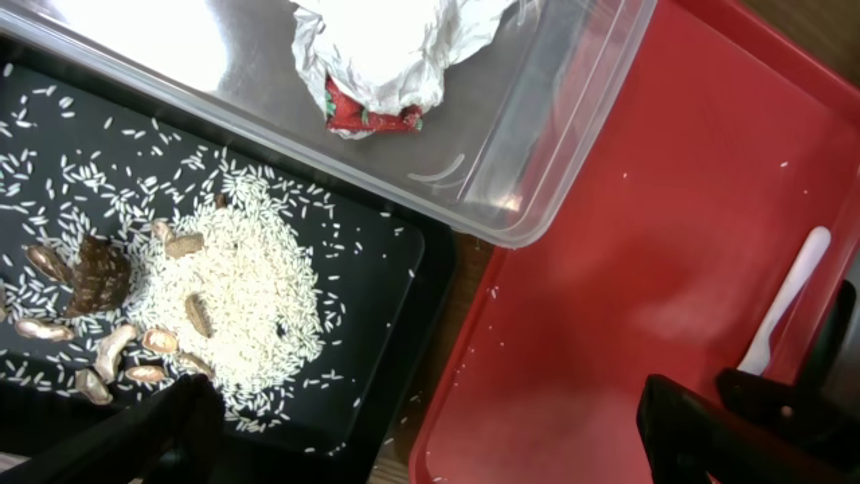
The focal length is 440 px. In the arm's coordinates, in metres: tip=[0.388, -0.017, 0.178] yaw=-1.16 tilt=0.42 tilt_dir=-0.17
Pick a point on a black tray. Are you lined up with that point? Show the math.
Black tray: pixel (403, 269)
Spot straight below the gripper: (359, 263)
Offset right in the picture ~ 0.028 m
Offset up in the picture ~ -0.005 m
Picture right, in the arm's axes = (cos(yaw), sin(yaw)) = (cos(-1.16), sin(-1.16)) = (0.399, -0.917)
Picture up, in the arm's axes = (-sin(yaw), cos(yaw)) = (0.917, 0.399)
Move = offset right * picture right + offset up * picture up = 0.028 * (0.399, -0.917) + (-0.005) * (0.917, 0.399) = (0.007, -0.028) m
Goal = tip + move = (0.388, -0.017) + (0.007, -0.028) = (0.395, -0.045) m
Distance to move = sqrt(0.007**2 + (-0.028)**2) = 0.029 m
Lined up (within 0.02 m)? 0.029 >= 0.02, so no
